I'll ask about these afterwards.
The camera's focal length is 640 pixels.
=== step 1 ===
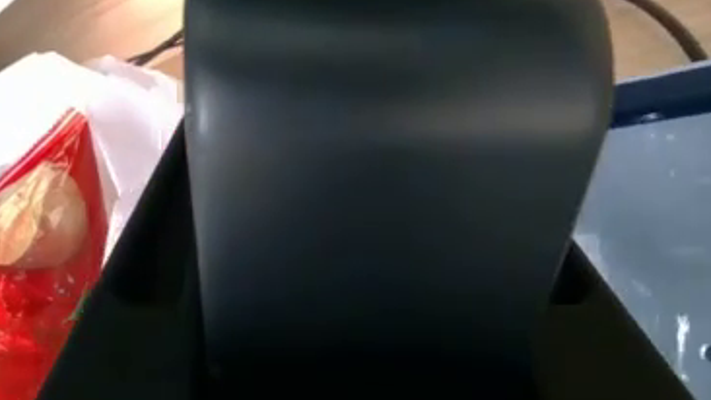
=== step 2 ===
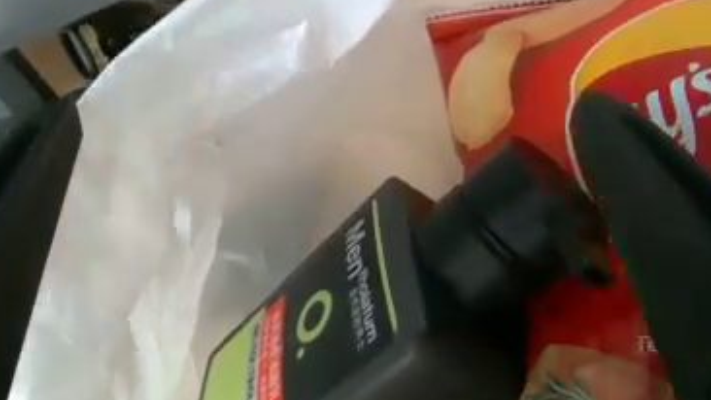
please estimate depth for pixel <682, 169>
Roughly 4.0 inches.

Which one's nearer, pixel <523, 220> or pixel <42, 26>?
Pixel <523, 220>.

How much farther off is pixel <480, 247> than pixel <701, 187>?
Roughly 2.2 inches.

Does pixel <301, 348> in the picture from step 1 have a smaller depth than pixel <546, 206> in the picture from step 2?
Yes.

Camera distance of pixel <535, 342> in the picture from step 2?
Roughly 6.2 inches.

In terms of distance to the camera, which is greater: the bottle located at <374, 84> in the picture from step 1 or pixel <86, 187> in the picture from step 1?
Pixel <86, 187> in the picture from step 1.

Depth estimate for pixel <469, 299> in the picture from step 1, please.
Roughly 2.7 inches.

